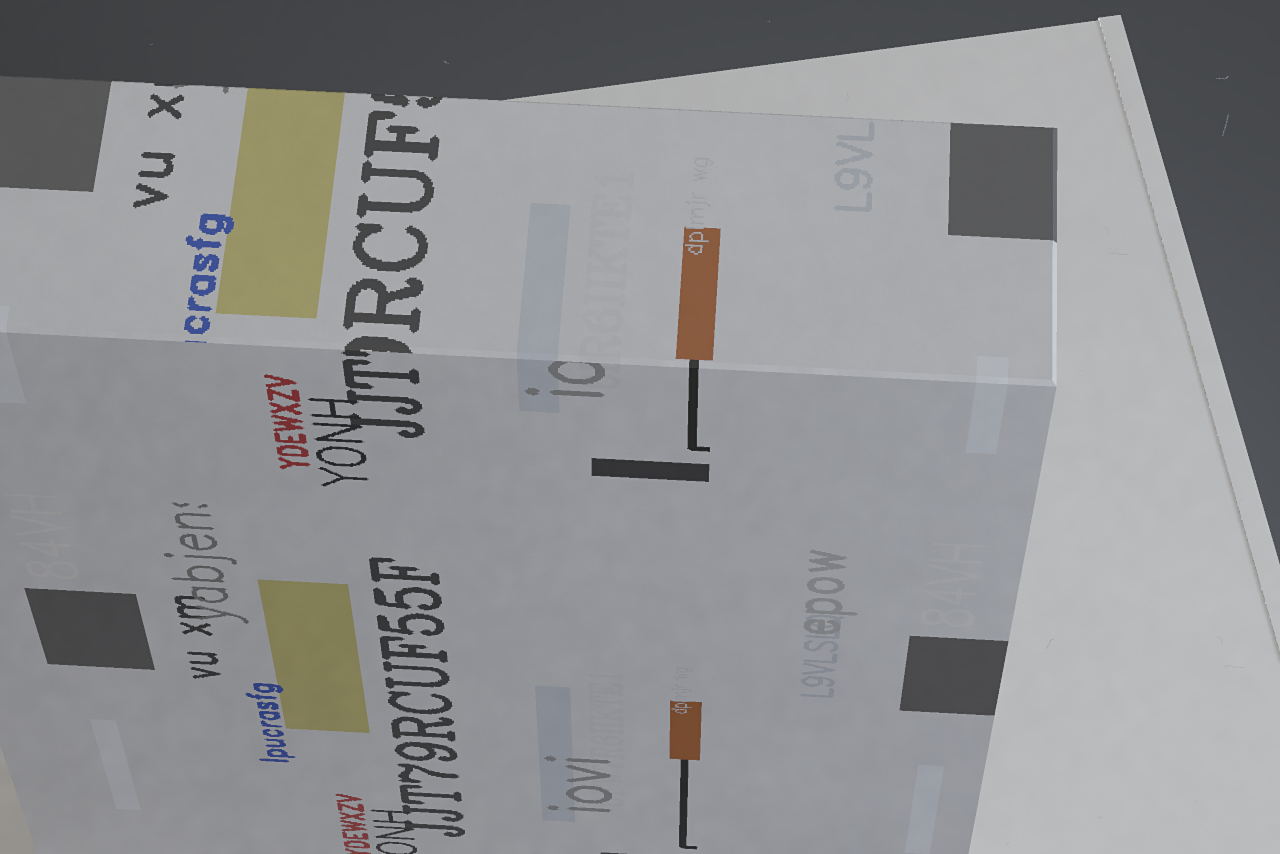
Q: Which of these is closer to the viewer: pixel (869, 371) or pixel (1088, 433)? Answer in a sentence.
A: Comparing how far pixel (869, 371) and pixel (1088, 433) are from the camera, the nearer is pixel (869, 371).
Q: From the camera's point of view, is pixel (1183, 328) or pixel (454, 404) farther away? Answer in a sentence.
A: Checking pixel (454, 404) against pixel (1183, 328), the farther from the camera turns out to be pixel (1183, 328).
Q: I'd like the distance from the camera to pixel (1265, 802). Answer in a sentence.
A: In this image, the depth of pixel (1265, 802) is roughly 34.8 inches.
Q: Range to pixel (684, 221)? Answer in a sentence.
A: In this image, the depth of pixel (684, 221) is roughly 24.3 inches.
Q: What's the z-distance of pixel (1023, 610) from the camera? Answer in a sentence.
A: Pixel (1023, 610) is at a depth of 35.8 inches.
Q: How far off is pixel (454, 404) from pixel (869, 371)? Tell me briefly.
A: Straight-line distance, pixel (869, 371) to pixel (454, 404): 2.8 inches.
